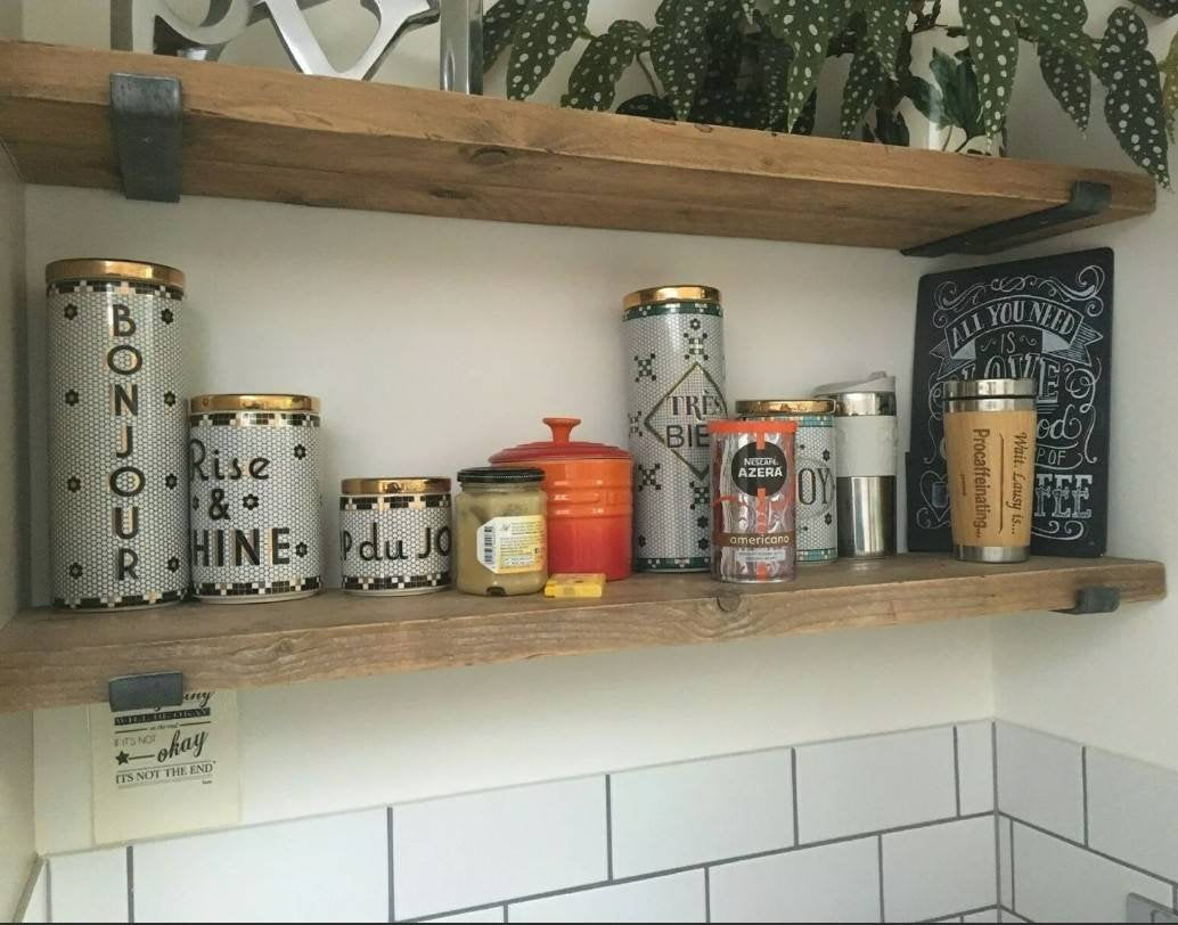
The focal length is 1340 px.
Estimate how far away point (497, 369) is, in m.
1.282
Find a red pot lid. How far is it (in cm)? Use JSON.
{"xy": [558, 447], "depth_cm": 117.4}
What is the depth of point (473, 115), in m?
1.034
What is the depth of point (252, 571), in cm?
108.8
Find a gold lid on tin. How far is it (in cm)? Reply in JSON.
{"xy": [113, 271], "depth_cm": 105.5}
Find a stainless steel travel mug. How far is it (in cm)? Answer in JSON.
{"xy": [865, 466], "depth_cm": 131.2}
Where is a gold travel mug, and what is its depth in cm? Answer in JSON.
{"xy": [990, 467], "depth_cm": 125.1}
